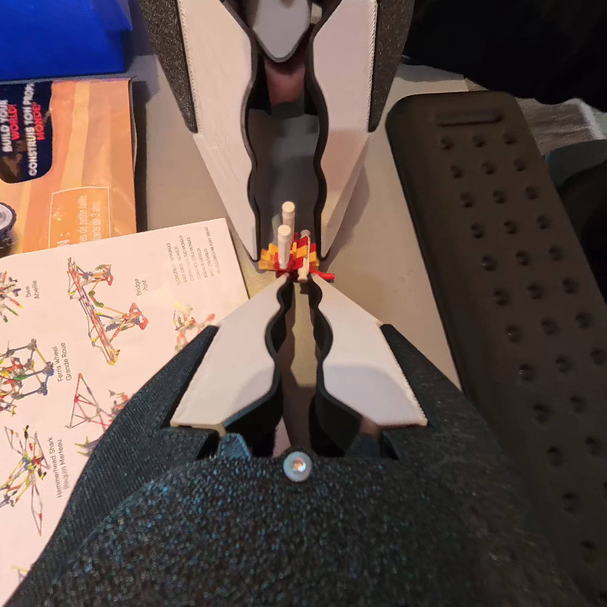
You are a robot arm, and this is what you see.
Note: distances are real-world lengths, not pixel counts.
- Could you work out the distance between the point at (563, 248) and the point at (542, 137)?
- Roughly 1591 mm.
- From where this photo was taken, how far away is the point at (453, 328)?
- Roughly 157 mm.
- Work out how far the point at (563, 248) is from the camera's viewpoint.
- Roughly 160 mm.
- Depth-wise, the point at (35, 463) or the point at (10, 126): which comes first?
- The point at (35, 463).
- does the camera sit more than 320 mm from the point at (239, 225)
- No.
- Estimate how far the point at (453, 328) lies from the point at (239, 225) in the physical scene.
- Roughly 139 mm.
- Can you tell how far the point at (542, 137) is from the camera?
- Roughly 1193 mm.
